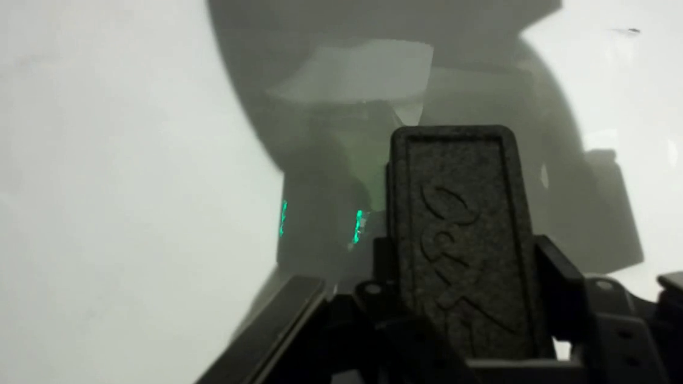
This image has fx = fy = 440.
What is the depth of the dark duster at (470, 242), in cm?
15.5
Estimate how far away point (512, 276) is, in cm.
14.9
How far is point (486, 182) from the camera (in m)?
0.17
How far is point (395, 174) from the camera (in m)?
0.17
